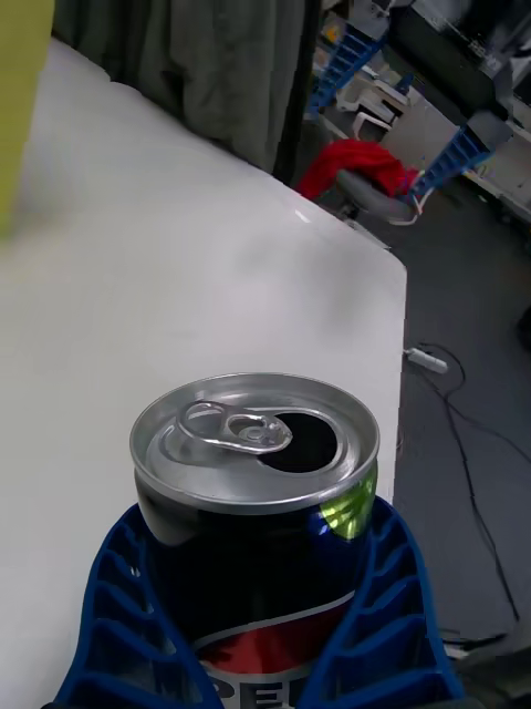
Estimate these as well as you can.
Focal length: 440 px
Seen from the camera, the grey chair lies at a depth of 225.8 centimeters.
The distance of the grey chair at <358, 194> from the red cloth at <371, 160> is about 18.1 centimeters.
